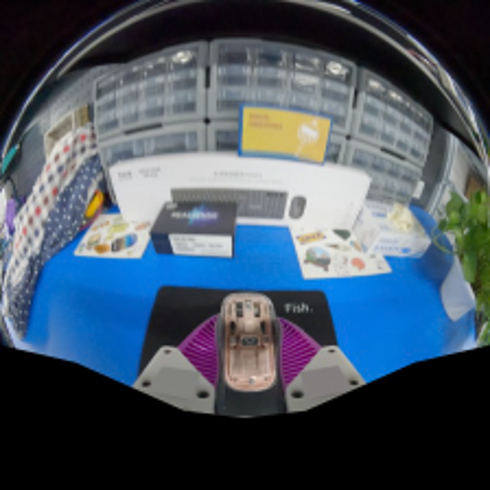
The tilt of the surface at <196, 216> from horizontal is 3 degrees.
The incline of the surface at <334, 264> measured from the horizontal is 1 degree.
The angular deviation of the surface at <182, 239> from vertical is 2 degrees.
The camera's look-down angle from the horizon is 44 degrees.
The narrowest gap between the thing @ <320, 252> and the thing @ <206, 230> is 4.5 in.
